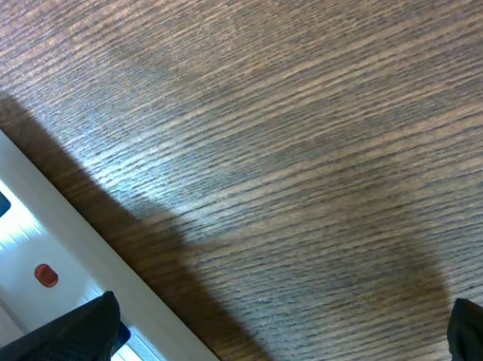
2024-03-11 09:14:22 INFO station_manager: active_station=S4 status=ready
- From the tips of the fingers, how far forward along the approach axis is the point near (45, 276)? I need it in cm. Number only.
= 0.8
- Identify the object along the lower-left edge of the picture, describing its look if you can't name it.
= It is a smooth, pale grey or white object with a straight edge and a small reddish-brown round spot on it.
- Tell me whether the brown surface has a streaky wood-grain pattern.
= Yes, it does.
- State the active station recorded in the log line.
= The active station is S4.
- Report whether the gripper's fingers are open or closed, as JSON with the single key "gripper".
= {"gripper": "open"}
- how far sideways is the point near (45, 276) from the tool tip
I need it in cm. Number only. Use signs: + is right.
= -7.0
